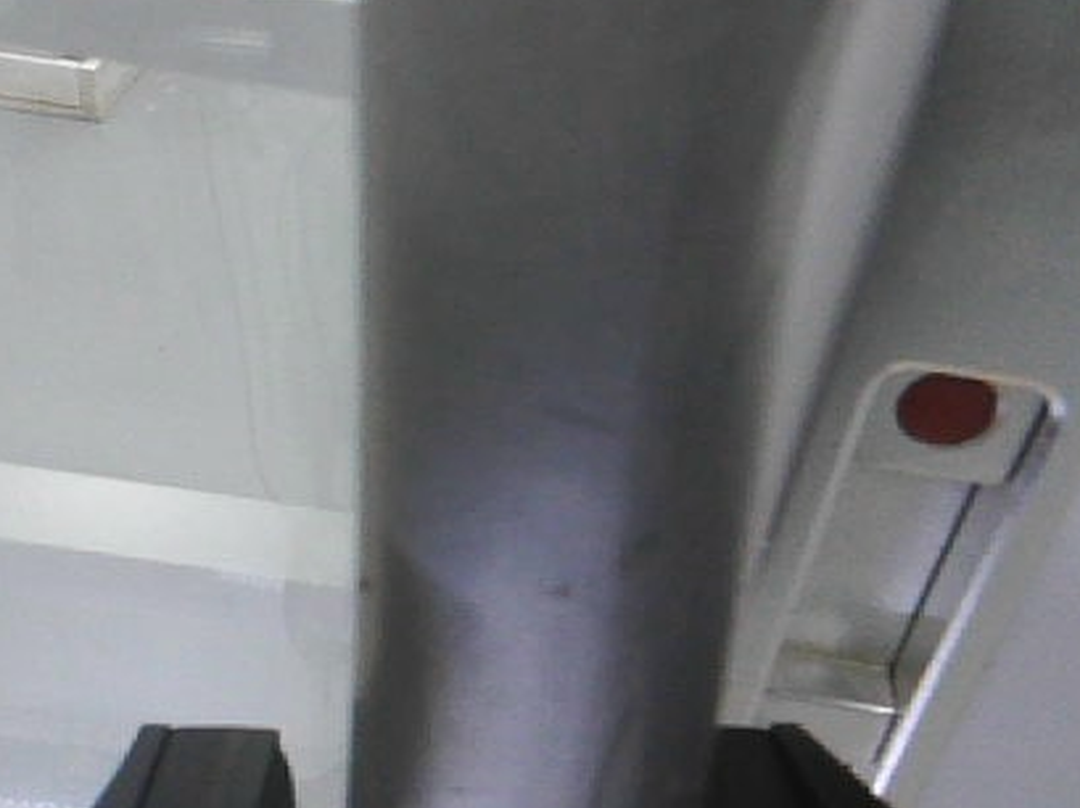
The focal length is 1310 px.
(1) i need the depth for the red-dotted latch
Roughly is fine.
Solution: Its depth is about 19cm.
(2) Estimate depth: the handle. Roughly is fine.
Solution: About 7cm.
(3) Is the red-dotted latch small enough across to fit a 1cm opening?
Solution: no
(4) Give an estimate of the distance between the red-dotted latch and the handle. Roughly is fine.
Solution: Approximately 14cm.
